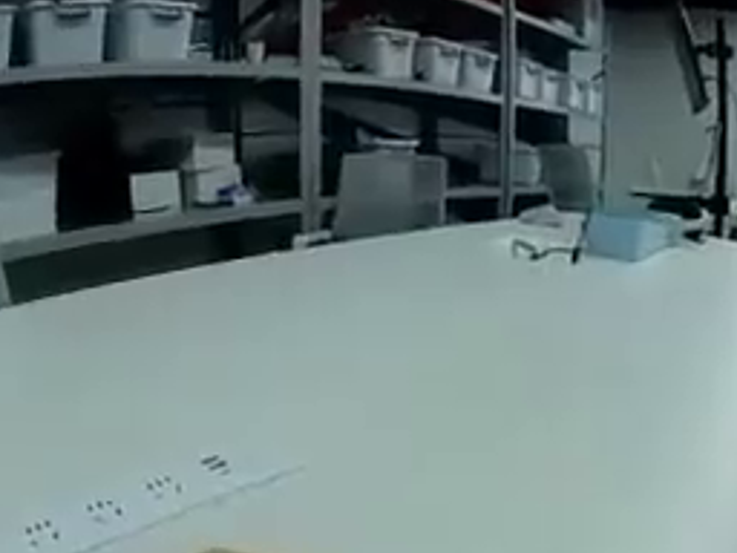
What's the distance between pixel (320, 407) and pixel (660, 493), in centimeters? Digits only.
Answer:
26.3
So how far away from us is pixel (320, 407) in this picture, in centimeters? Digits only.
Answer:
46.9
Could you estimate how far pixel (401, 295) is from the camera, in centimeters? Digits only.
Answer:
81.4
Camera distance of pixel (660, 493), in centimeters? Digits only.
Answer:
33.6
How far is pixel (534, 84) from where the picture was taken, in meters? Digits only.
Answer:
3.536
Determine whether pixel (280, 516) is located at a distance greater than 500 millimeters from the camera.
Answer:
No.
